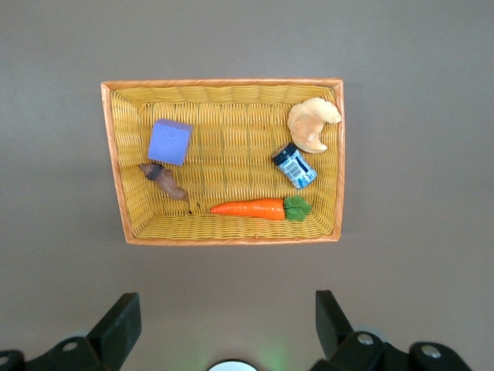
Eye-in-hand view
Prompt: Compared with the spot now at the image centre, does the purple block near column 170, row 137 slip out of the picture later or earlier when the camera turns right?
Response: earlier

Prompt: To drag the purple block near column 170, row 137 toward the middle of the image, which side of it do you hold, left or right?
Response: right

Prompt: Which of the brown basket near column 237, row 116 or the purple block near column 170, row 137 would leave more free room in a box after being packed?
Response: the purple block

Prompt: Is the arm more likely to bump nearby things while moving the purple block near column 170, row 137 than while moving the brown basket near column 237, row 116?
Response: no

